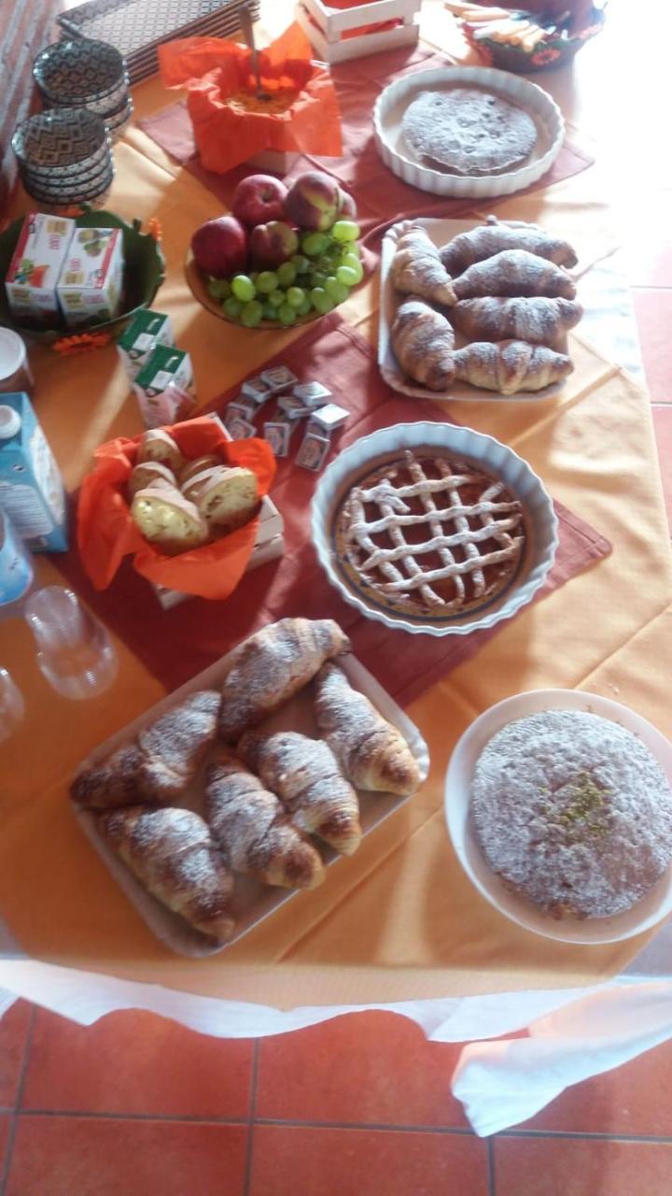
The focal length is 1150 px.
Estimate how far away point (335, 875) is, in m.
1.136
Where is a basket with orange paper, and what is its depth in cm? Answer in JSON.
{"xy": [178, 507], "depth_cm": 119.1}
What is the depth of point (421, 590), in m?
1.270
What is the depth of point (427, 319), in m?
1.440
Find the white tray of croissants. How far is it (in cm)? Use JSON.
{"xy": [246, 784], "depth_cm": 111.8}
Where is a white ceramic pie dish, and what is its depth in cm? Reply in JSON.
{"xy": [447, 448], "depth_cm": 138.3}
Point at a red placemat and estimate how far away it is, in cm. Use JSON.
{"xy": [301, 571], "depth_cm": 131.8}
